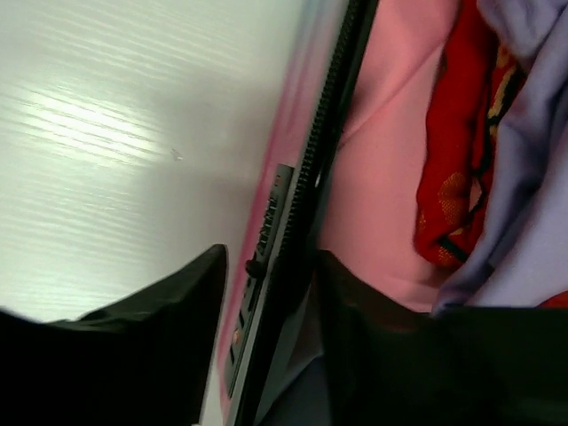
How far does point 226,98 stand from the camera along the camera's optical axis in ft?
0.659

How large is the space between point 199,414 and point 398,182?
0.182 metres

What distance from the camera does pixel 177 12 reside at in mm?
185

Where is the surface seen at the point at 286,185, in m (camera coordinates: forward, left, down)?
(0.131, -0.001, -0.011)

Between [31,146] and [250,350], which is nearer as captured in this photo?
[250,350]

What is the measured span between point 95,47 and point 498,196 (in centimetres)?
22.0

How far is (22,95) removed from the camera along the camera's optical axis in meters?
0.175

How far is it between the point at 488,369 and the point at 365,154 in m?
0.203

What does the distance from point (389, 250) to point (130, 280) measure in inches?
6.62

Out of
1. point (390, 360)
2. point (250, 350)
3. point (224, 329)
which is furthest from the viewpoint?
point (224, 329)

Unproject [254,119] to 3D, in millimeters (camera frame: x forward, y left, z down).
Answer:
(207, 18, -58)

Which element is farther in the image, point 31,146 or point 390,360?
point 31,146

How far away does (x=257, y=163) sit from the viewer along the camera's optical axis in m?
0.214

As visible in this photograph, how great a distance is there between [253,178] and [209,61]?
0.232 feet

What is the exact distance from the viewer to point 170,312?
8.3cm

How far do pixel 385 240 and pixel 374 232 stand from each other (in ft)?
0.035

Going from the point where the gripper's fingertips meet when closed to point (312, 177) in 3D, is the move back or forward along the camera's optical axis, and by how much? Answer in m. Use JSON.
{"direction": "back", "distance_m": 0.026}

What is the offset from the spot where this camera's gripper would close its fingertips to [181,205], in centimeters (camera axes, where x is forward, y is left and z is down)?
(5.8, 5.5, -2.3)

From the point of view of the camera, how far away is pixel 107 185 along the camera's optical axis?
0.194 meters

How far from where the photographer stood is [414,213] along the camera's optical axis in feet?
0.784

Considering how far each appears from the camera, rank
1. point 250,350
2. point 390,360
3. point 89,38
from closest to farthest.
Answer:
1. point 390,360
2. point 250,350
3. point 89,38

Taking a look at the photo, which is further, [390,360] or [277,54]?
[277,54]

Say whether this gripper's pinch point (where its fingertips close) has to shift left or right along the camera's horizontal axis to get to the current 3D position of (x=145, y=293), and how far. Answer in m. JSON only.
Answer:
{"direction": "left", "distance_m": 0.031}

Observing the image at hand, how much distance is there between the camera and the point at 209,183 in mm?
208

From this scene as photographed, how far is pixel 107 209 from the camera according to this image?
197mm

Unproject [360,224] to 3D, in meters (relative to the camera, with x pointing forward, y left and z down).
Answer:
(0.234, -0.051, 0.006)

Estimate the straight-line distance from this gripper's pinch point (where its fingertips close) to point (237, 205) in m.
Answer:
0.074
